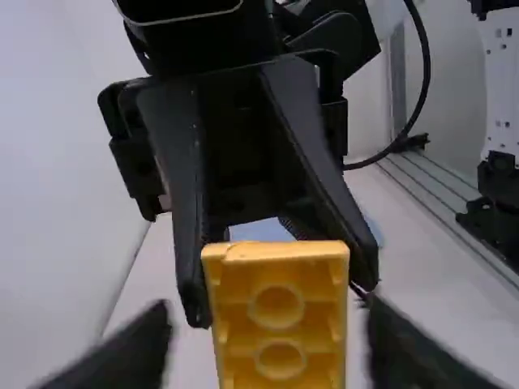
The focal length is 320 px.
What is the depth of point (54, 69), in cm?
65.9
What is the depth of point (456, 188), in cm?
68.4
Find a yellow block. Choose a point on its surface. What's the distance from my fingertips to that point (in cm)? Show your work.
Where the fingertips would meet: pixel (268, 312), depth ~ 9.5 cm
Yellow block: pixel (278, 297), depth ~ 7.2 cm
Ahead = object depth - fingertip depth = 7.2 - 9.5 = -2.3 cm
Right of the fingertips ~ 0.2 cm
Down from the fingertips ~ -1.2 cm
Straight-line distance = sqrt(ahead**2 + right**2 + down**2) = sqrt((-2.3)**2 + 0.2**2 + (-1.2)**2) = 2.6 cm
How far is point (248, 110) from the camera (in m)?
0.127
